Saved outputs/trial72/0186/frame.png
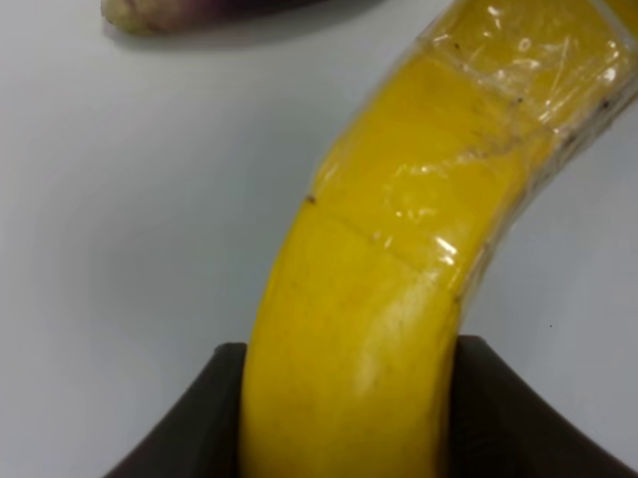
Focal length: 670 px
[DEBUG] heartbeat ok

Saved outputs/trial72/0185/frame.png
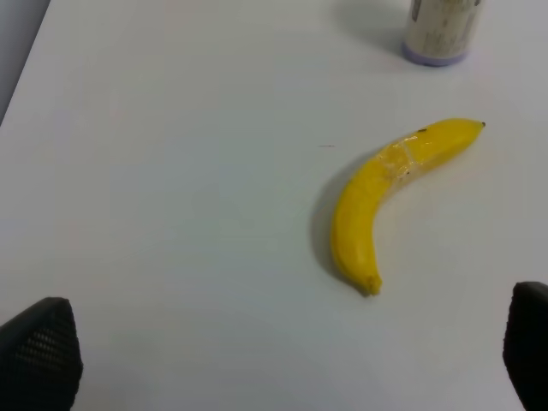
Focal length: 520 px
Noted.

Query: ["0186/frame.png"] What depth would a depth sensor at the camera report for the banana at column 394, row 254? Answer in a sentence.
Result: The z-distance from the camera to the banana at column 394, row 254 is 3.7 inches.
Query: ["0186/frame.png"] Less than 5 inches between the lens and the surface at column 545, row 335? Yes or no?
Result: no
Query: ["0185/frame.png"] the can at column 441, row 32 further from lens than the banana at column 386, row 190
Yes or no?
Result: yes
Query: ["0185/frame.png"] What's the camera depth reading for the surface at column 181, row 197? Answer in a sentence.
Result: The camera sees the surface at column 181, row 197 at a depth of 16.6 inches.
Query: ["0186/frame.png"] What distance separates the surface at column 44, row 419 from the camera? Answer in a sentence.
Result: The camera is separated from the surface at column 44, row 419 by 13.6 inches.
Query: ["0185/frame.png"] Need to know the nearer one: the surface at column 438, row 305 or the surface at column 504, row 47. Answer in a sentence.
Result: Comparing the surface at column 438, row 305 and the surface at column 504, row 47, the smaller distance from the camera belongs to the surface at column 438, row 305.
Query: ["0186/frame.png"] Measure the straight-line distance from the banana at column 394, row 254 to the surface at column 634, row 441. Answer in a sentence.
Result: The vector from the banana at column 394, row 254 to the surface at column 634, row 441 has a length of 9.6 inches.
